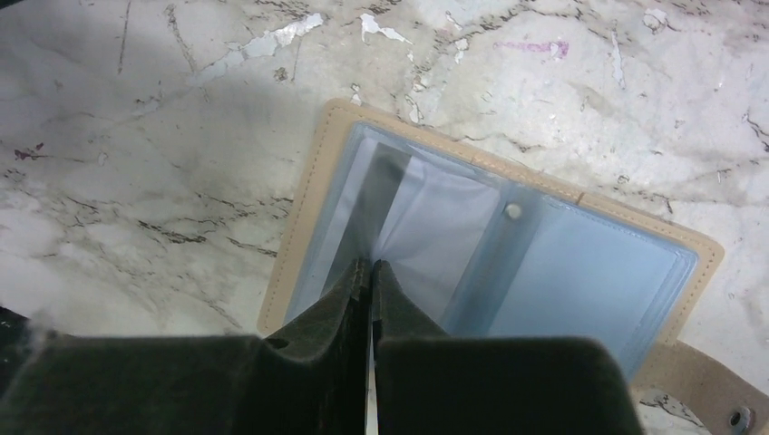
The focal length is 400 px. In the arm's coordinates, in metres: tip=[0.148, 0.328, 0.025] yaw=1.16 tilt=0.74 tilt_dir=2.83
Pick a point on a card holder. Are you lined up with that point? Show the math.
Card holder: pixel (524, 258)
Where the gripper would land if it went straight down: (377, 262)
Error right in the image ≈ 0.059 m
Error up in the image ≈ 0.002 m
Image right, in the arm's axes = (cos(yaw), sin(yaw)) = (cos(1.16), sin(1.16)) = (0.399, 0.917)
Image up, in the arm's axes = (-sin(yaw), cos(yaw)) = (-0.917, 0.399)
Move = error right × image right + error up × image up = 0.059 × (0.399, 0.917) + 0.002 × (-0.917, 0.399) = (0.022, 0.055) m
New position = tip + move = (0.148, 0.328) + (0.022, 0.055) = (0.170, 0.383) m
Distance to move = √(0.022² + 0.055²) = 0.059 m
Lined up (within 0.02 m)? 0.059 ≥ 0.02, so no
